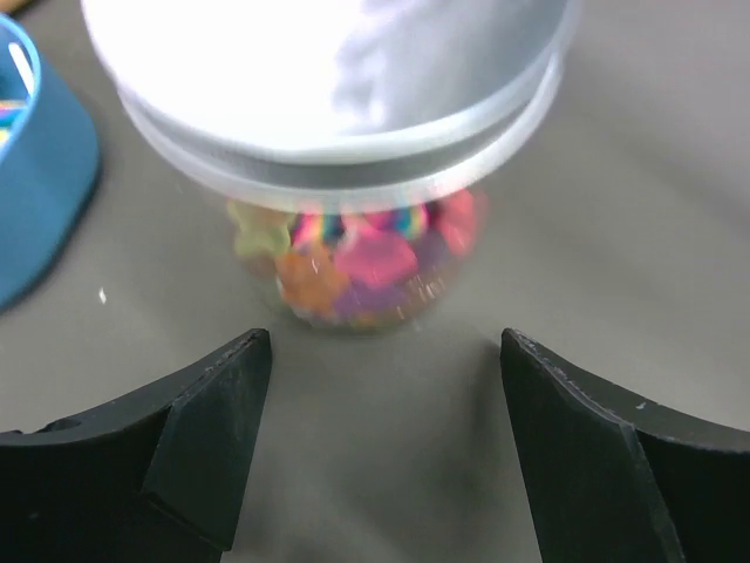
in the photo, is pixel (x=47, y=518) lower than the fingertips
Yes.
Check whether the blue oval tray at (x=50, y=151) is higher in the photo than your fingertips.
Yes.
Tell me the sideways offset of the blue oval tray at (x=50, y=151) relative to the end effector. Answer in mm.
Roughly 106 mm to the left.
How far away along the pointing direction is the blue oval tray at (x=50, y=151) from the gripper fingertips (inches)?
Roughly 1.6 in ahead of the tips.
